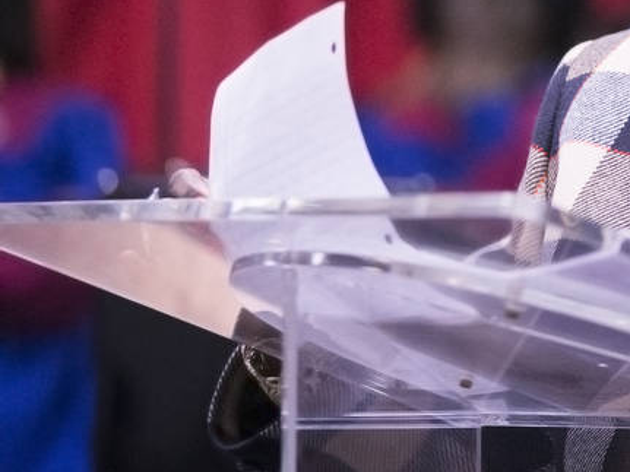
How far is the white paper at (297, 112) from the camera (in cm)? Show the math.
Opposite edges: (338, 1), (337, 198)
Real span ≈ 11.4 cm
Span in pixels = √((338 - 337)² + (198 - 1)²) = 197 px
Focal length ≈ 8750 px
Depth = focal length · real span / span in pixels = 8750 · 11.4 / 197 = 506.3 cm
